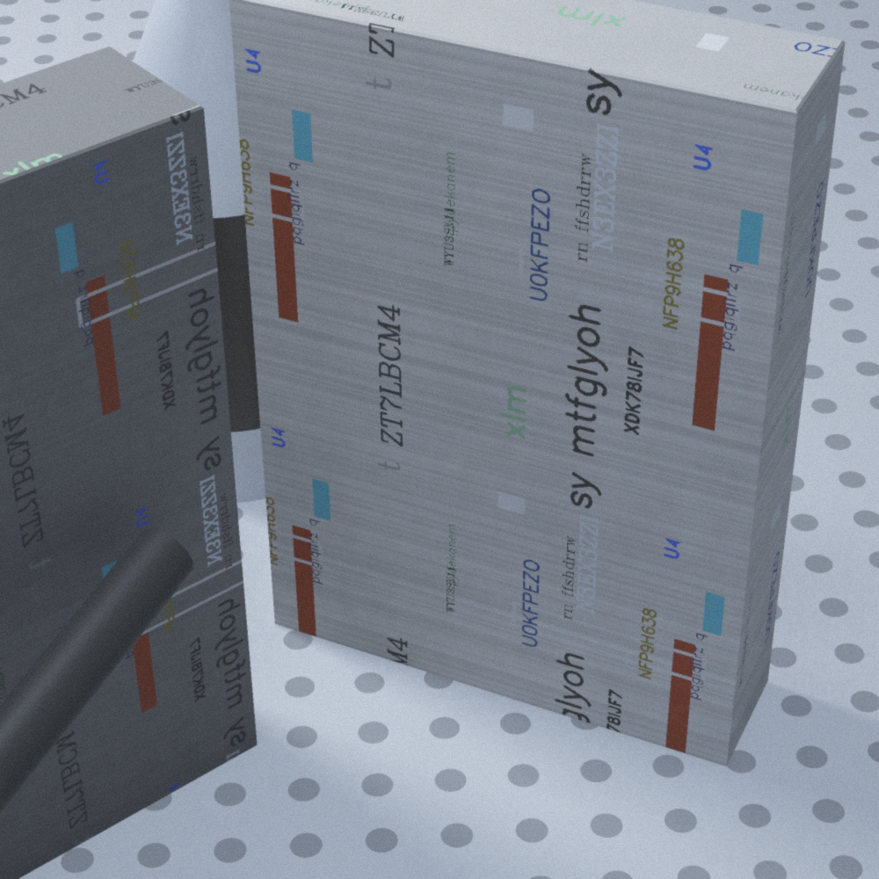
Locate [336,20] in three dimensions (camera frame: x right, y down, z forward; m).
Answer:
(-0.034, -0.139, 0.701)

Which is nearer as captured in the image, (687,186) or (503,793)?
(687,186)

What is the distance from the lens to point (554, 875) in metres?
0.779

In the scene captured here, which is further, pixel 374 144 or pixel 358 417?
pixel 358 417

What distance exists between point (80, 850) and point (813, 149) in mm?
372

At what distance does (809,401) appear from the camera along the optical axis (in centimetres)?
101.3

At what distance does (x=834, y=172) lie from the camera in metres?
1.185

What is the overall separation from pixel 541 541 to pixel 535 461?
0.037 meters

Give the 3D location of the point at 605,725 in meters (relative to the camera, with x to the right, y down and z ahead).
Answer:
(0.066, 0.114, 0.837)

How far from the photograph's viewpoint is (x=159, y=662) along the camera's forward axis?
30.36 inches

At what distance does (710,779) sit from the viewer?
2.679ft

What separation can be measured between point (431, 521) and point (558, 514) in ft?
0.186

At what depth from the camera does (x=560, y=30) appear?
2.268 ft

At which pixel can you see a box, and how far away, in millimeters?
(535, 339), 741 millimeters

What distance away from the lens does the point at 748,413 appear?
72.0 centimetres

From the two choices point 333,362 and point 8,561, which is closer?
point 8,561

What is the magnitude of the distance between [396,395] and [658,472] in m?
0.104

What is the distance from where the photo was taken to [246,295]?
889 mm
